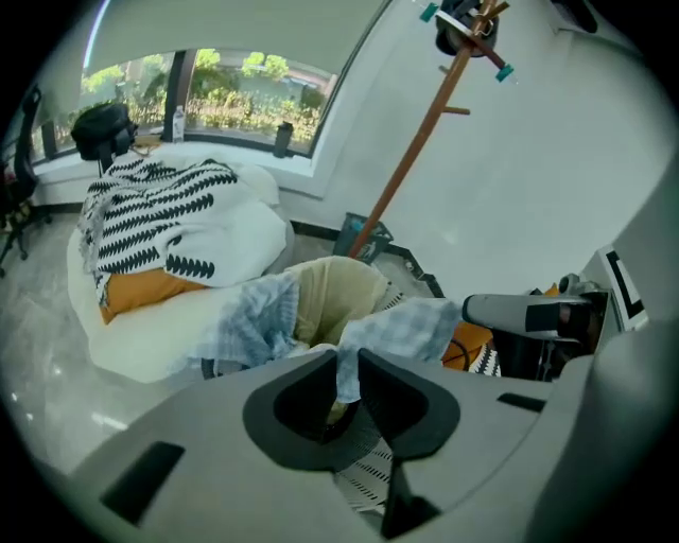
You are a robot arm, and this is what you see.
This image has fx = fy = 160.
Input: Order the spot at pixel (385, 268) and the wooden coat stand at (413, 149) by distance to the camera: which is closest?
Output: Pretty sure it's the wooden coat stand at (413, 149).
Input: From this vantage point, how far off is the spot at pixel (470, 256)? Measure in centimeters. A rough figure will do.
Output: 93 cm, roughly.
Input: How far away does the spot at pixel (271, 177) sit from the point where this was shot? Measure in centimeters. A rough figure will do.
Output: The depth is 55 cm.
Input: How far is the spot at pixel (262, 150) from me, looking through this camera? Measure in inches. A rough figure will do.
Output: Looks like 30 in.
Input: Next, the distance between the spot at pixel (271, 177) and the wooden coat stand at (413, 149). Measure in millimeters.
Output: Straight line: 522 mm.
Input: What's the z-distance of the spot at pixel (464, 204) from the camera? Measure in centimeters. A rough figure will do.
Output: About 94 cm.
